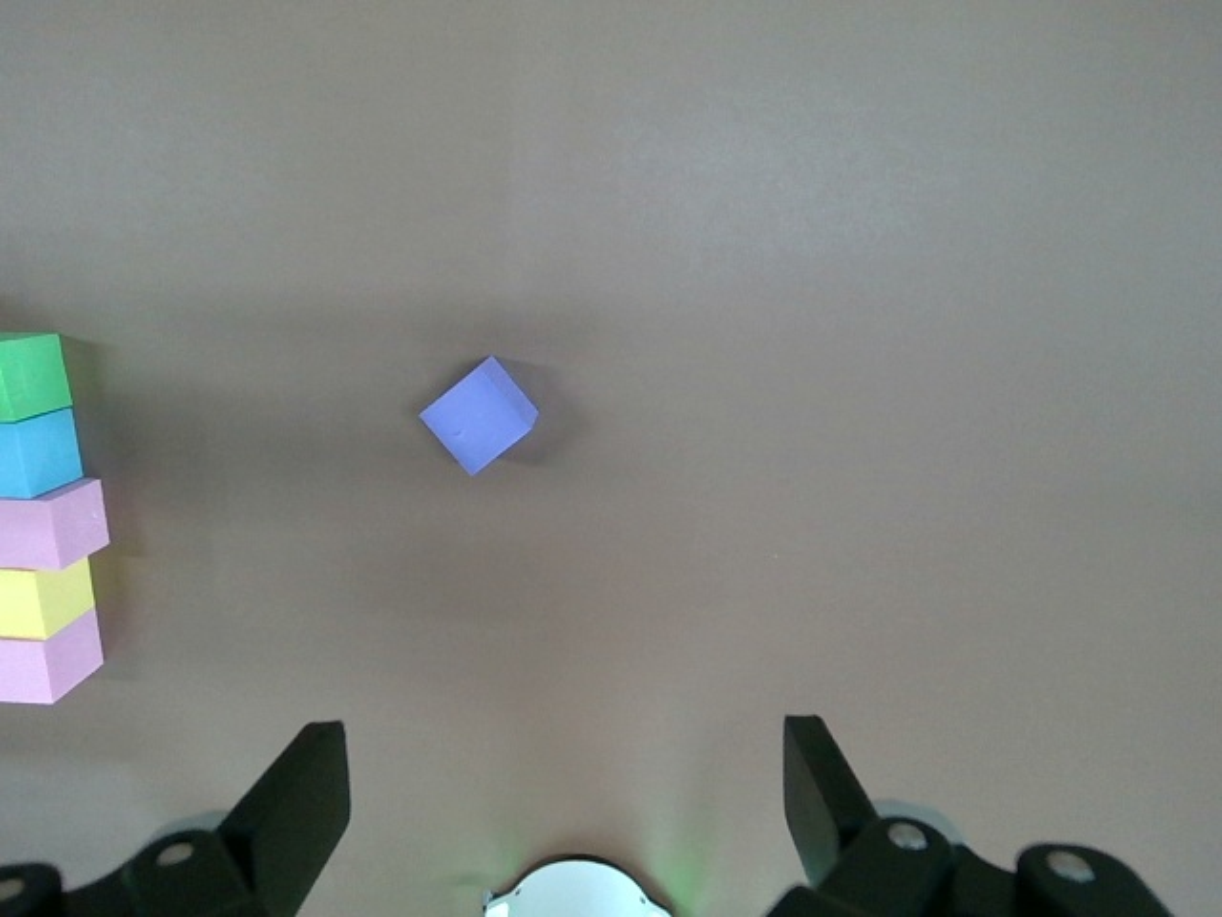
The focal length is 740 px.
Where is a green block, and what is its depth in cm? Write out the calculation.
Pixel: (31, 358)
Endpoints: (36, 333), (36, 415)
Apparent size = 415 − 333 = 82 px
True size ≈ 6.4 cm
Depth = focal length × true size ÷ apparent size = 740 × 6.4 ÷ 82 = 57.8 cm
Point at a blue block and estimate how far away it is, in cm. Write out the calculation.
Pixel: (485, 411)
Endpoints: (456, 386), (507, 448)
Apparent size = √((507 − 456)² + (448 − 386)²) = 80 px
True size ≈ 5.9 cm
Depth = focal length × true size ÷ apparent size = 740 × 5.9 ÷ 80 = 54.6 cm
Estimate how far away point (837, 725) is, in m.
0.686
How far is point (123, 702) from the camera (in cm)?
69.5
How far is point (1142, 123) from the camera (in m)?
0.533
